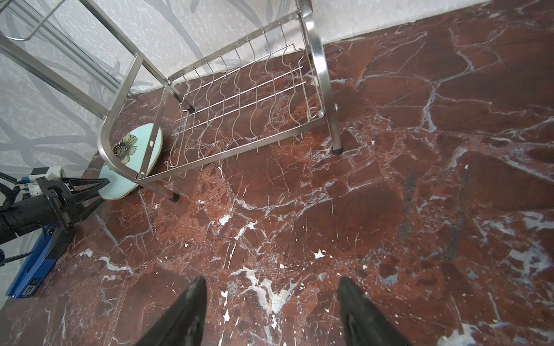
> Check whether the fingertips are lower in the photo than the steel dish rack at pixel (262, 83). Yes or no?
Yes.
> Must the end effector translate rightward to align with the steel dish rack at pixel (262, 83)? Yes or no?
No.
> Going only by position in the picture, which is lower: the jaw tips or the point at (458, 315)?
The point at (458, 315).
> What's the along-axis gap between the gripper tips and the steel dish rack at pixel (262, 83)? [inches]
16.3
